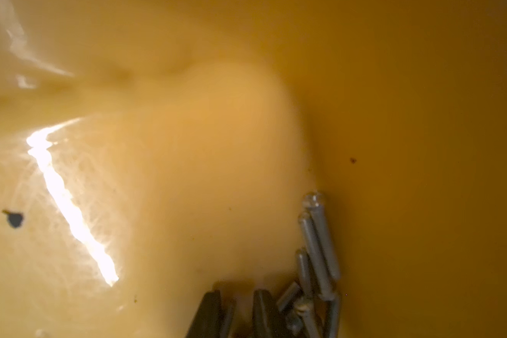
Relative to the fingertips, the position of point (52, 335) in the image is lower.
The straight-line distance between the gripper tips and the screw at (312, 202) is 2in.
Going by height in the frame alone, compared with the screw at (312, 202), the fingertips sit lower.
